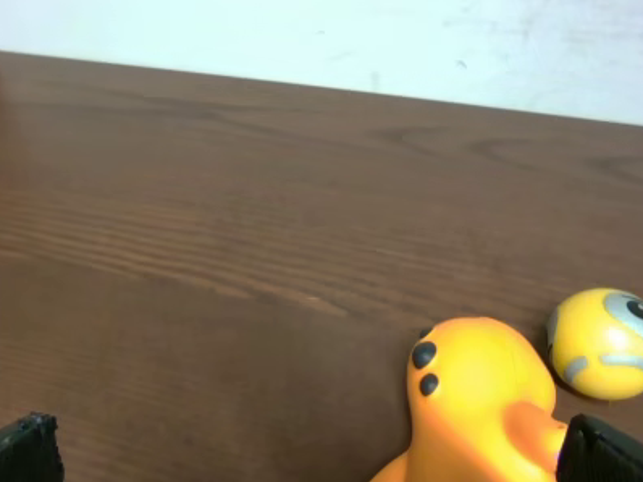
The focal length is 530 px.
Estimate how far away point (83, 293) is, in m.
0.335
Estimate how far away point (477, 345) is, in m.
0.230
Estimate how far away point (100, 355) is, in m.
0.299
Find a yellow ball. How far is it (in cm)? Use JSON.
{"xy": [611, 345], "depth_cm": 25.3}
